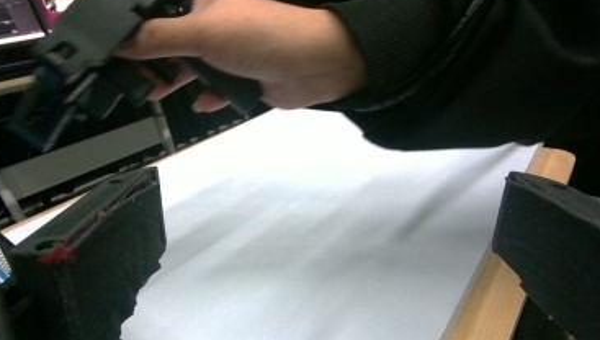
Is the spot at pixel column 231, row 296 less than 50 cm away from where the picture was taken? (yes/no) Yes.
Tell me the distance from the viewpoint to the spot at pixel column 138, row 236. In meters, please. Approximately 0.080 m.
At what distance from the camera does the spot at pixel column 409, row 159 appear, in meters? Approximately 0.467 m.
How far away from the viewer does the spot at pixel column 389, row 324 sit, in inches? Approximately 9.5 in.
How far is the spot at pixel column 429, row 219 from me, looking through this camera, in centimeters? Approximately 34.1 cm.
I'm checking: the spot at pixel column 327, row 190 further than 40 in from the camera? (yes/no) No.
